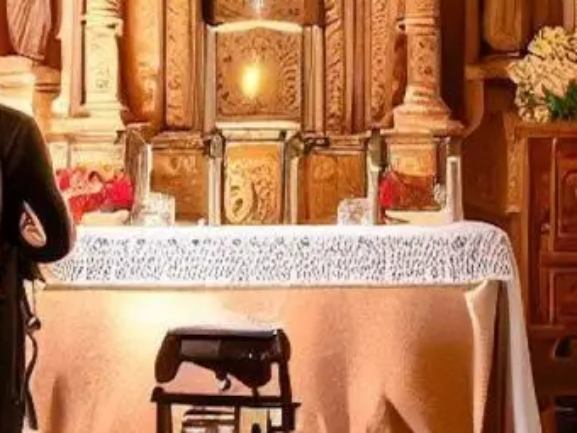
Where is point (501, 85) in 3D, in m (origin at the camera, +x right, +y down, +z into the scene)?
(1.03, -0.63, 8.58)

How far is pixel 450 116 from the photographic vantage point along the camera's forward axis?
8.39 metres

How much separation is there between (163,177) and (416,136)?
120 cm

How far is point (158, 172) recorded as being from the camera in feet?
27.4

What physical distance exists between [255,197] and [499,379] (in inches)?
87.5

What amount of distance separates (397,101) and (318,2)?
611mm

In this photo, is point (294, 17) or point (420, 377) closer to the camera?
point (420, 377)

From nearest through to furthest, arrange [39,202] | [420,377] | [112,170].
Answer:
[39,202] < [420,377] < [112,170]

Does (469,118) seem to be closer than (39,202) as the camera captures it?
No

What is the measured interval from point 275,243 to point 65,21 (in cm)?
251

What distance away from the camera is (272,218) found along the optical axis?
324 inches

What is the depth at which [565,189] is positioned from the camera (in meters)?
7.90

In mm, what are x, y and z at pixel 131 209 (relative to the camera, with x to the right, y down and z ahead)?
(-613, -27, 6980)

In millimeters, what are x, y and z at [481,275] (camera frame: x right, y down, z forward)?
(681, 209, 6321)

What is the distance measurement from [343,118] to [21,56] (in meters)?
1.56

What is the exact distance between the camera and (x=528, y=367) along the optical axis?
6290mm

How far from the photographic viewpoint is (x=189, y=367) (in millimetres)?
6454

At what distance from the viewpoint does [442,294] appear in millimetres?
6341

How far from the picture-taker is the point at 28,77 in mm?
8261

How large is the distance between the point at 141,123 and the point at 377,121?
111cm

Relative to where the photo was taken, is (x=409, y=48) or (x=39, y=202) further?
(x=409, y=48)

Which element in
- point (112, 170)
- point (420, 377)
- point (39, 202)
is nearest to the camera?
point (39, 202)

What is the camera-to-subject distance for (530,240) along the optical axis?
26.0ft
